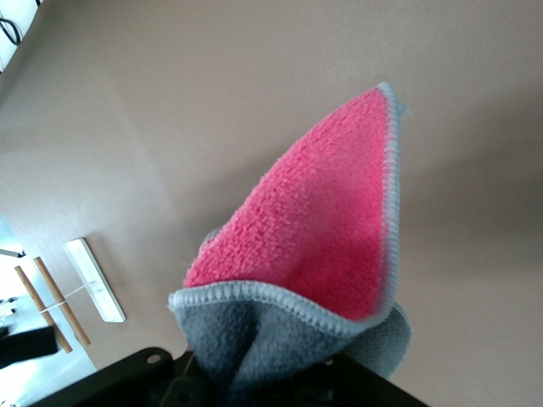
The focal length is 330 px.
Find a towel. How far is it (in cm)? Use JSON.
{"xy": [277, 321], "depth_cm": 10.0}
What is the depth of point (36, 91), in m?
0.679
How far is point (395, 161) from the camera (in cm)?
11.8
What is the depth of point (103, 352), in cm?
101.4
